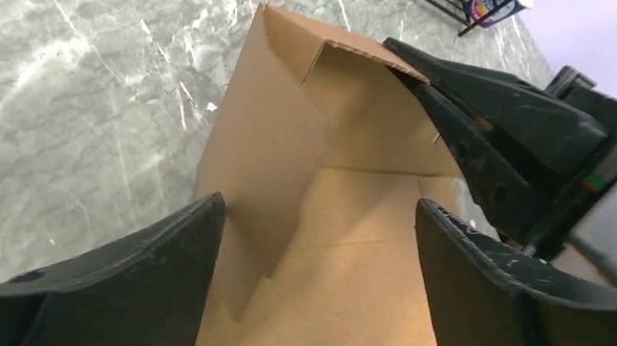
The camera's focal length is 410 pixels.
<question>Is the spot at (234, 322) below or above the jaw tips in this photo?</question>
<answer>The spot at (234, 322) appears below the jaw tips in the photo.</answer>
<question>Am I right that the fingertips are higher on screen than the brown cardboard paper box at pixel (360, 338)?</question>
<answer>Yes.</answer>
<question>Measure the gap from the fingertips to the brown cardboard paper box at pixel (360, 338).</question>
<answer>The brown cardboard paper box at pixel (360, 338) is 5.0 inches away.</answer>
